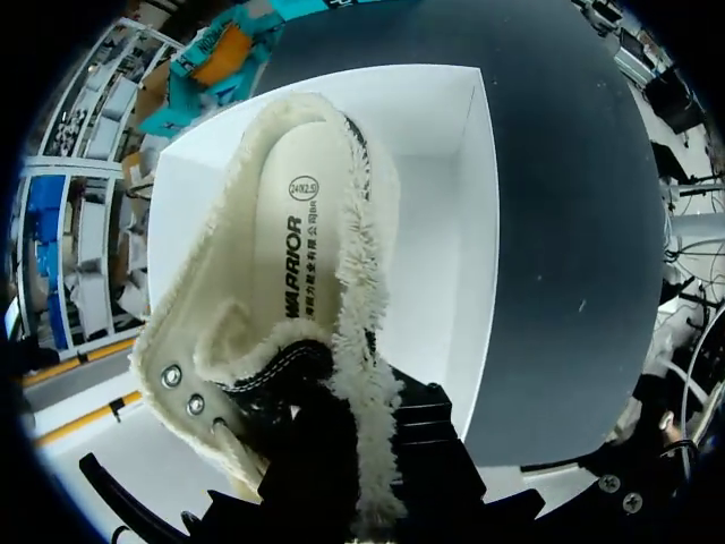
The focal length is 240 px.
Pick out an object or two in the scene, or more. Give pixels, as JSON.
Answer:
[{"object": "cream insole", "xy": [296, 238]}]

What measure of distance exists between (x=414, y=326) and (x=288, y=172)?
0.655 feet

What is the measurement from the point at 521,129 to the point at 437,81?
18.2 centimetres

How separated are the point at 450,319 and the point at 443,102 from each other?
0.199 m

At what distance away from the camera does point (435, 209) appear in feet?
0.755

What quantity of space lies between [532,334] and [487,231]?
180 mm

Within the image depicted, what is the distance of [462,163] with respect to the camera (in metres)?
0.190

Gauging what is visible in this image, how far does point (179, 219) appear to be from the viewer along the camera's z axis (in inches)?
7.81

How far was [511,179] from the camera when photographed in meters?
0.209

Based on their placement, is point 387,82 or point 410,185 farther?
point 410,185

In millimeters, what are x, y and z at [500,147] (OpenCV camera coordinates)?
(145, -145, 208)

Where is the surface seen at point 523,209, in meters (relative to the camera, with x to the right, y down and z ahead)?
(0.165, -0.075, 0.209)

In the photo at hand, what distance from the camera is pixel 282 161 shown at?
0.311ft

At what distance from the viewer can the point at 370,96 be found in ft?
0.396

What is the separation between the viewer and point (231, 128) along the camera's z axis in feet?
0.472

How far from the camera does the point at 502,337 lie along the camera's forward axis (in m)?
0.228

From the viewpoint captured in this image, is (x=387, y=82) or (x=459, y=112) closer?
(x=387, y=82)

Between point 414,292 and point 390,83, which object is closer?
point 390,83
